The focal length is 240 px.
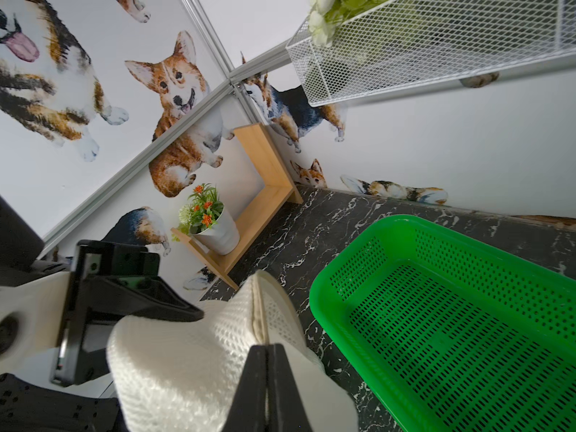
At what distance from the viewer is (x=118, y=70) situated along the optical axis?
0.59 meters

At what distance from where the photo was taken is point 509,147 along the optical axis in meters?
0.46

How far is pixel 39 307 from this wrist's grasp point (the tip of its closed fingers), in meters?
0.16

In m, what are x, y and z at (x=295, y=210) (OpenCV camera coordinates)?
(0.020, -0.017, 0.860)

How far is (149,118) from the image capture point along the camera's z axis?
0.65 metres

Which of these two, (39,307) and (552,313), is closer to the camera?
(39,307)

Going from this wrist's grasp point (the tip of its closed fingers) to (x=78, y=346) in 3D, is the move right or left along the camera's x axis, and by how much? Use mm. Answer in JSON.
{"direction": "left", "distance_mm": 151}

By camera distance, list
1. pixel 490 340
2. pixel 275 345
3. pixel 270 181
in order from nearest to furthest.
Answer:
1. pixel 275 345
2. pixel 490 340
3. pixel 270 181

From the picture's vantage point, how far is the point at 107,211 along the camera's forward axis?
623 mm

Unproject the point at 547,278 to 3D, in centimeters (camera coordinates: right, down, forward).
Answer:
(33.2, 7.5, 34.2)

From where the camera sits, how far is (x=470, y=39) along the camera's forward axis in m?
0.29

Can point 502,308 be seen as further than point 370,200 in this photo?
No

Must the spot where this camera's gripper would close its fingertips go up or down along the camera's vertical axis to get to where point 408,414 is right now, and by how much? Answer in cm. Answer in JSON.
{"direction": "down", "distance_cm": 17.5}

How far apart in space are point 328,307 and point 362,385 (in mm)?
129

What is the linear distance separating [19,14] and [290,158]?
2.474ft

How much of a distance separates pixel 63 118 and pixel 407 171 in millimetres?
840

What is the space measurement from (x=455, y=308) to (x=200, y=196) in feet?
2.06

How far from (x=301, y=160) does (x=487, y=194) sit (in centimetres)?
52.5

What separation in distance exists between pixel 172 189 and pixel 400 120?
637 millimetres

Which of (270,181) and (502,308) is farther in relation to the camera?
(270,181)

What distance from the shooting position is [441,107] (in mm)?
482

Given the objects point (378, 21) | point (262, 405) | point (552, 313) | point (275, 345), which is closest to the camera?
point (262, 405)

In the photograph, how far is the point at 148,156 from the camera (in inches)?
25.69

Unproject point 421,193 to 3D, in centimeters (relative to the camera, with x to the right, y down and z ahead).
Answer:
(33.6, -5.2, 64.9)

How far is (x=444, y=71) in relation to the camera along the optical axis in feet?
1.06

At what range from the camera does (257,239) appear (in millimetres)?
848

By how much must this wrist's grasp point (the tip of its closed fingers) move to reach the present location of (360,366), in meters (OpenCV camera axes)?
(0.110, 0.151, 0.263)
